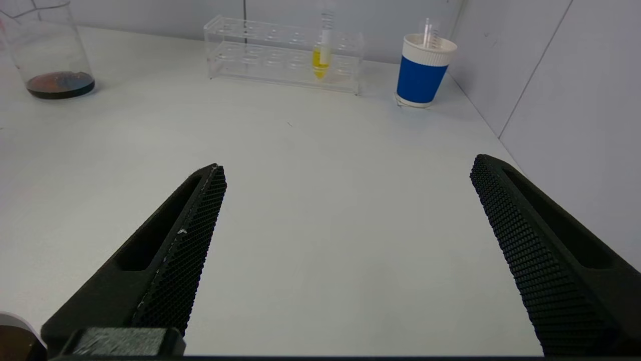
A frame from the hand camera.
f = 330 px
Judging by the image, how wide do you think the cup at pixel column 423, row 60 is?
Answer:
The width across the cup at pixel column 423, row 60 works out to 2.5 inches.
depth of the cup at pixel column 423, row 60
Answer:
The distance from the camera to the cup at pixel column 423, row 60 is 18.0 inches.
